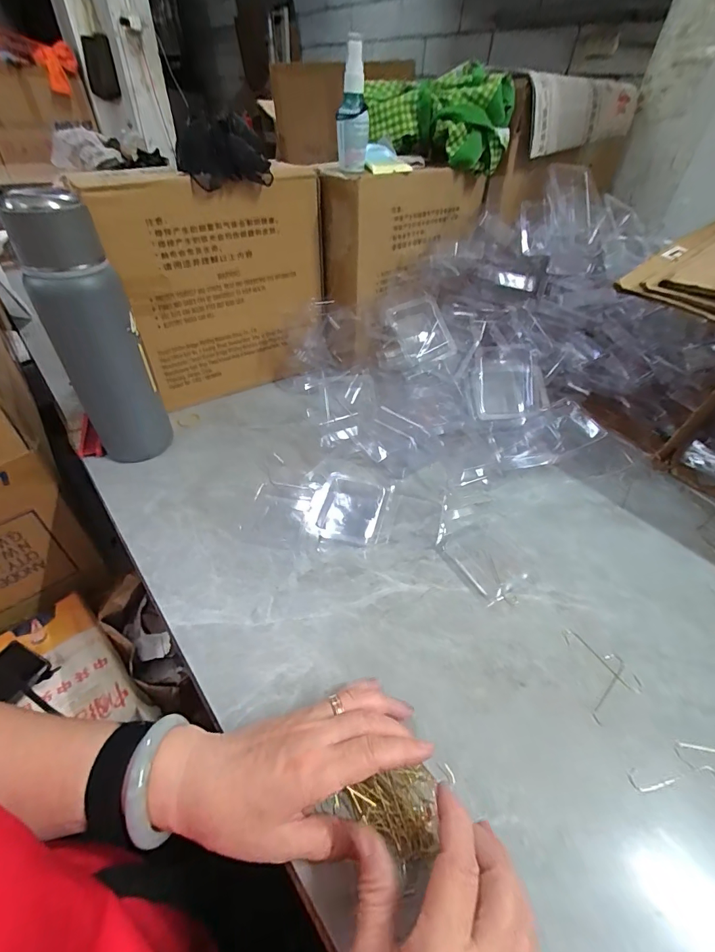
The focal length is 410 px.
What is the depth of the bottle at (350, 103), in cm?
47.6
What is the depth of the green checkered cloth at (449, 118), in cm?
57.2
